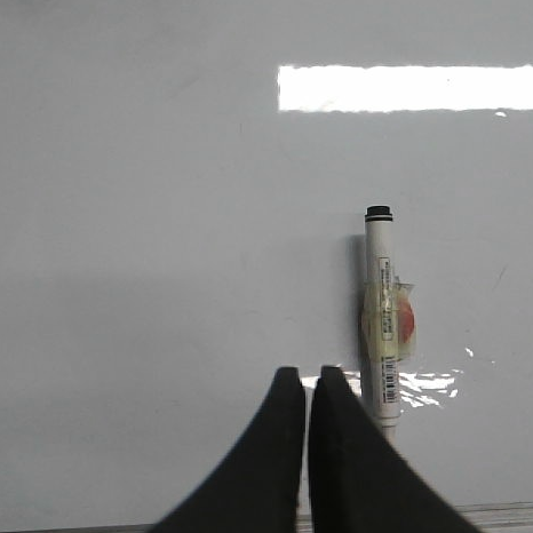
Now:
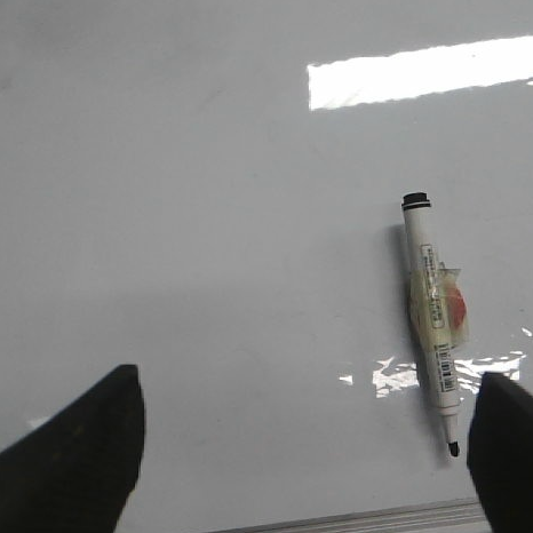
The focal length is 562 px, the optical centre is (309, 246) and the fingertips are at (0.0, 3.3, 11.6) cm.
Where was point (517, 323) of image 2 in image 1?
[462, 342]
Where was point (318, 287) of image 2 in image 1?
[273, 288]
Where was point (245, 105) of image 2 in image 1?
[217, 98]
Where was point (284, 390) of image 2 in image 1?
[225, 387]
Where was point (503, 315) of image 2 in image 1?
[450, 333]
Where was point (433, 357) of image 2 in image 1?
[379, 368]
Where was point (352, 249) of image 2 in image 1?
[312, 255]
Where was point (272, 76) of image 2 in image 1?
[248, 72]
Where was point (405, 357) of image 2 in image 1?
[351, 365]
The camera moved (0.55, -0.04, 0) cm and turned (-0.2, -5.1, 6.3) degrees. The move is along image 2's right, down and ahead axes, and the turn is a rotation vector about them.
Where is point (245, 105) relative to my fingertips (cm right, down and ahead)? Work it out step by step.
Same point in image 1: (217, 98)
Lens distortion: small
Without the rotation = (217, 98) rotated by (0.2, 5.1, -6.3) degrees = (252, 106)
Parallax in x = 252 - 245 = 7 px, too small to triangulate
Estimated depth ~ 33.9 cm
Right of the camera = (x - centre x) * depth / focal length = (245 - 309) * 33.9 / 562 = -3.9 cm
Down from the camera = (y - centre y) * depth / focal length = (105 - 246) * 33.9 / 562 = -8.5 cm
Offset = (right, down, depth) - fingertips = (-3.9, -8.5, 33.9) - (0.0, 3.3, 11.6) = (-3.9, -11.8, 22.3) cm
Would closing now pinch that exact spot? no
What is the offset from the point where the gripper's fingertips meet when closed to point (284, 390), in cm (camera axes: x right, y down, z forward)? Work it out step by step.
Same point in image 1: (225, 387)
Lens distortion: small
Without the rotation = (225, 387) rotated by (0.2, 5.1, -6.3) degrees = (291, 389)
Parallax in x = 291 - 284 = 7 px, too small to triangulate
Estimated depth ~ 31.4 cm
Right of the camera = (x - centre x) * depth / focal length = (284 - 309) * 31.4 / 562 = -1.4 cm
Down from the camera = (y - centre y) * depth / focal length = (390 - 246) * 31.4 / 562 = 8.0 cm
Offset = (right, down, depth) - fingertips = (-1.4, 8.0, 31.4) - (0.0, 3.3, 11.6) = (-1.4, 4.7, 19.8) cm
Would closing now pinch that exact spot? no
